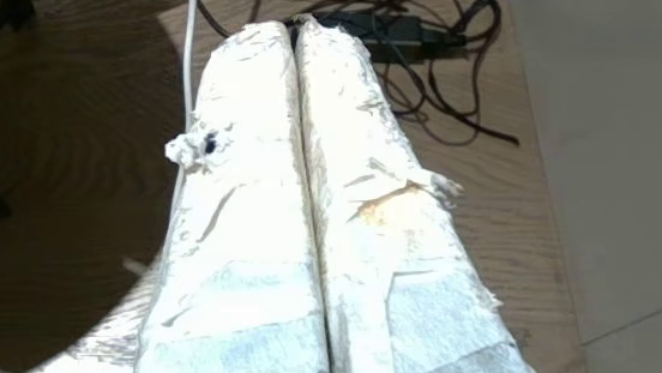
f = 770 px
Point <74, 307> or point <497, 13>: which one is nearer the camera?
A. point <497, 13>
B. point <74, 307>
B. point <74, 307>
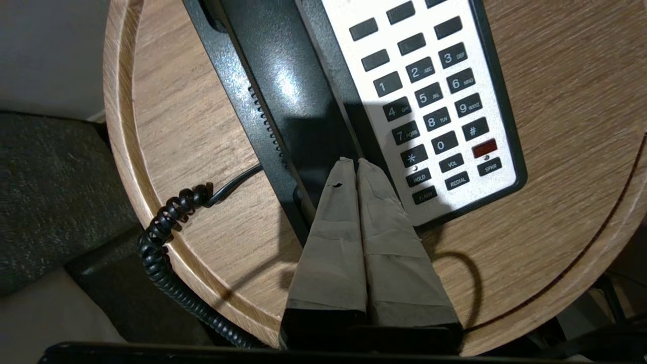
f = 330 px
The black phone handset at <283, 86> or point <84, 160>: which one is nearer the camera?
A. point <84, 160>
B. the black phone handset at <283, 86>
B. the black phone handset at <283, 86>
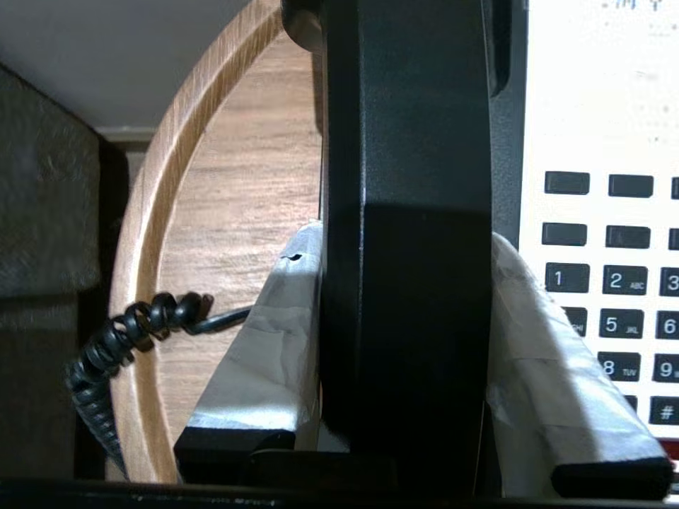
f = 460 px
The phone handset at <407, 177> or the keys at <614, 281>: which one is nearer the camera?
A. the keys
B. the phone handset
B. the phone handset
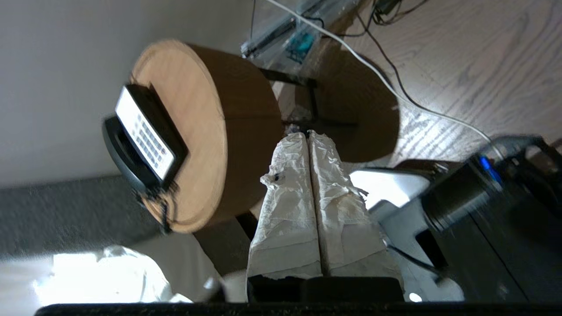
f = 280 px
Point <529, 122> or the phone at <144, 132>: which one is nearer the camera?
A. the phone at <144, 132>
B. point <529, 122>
A. the phone at <144, 132>
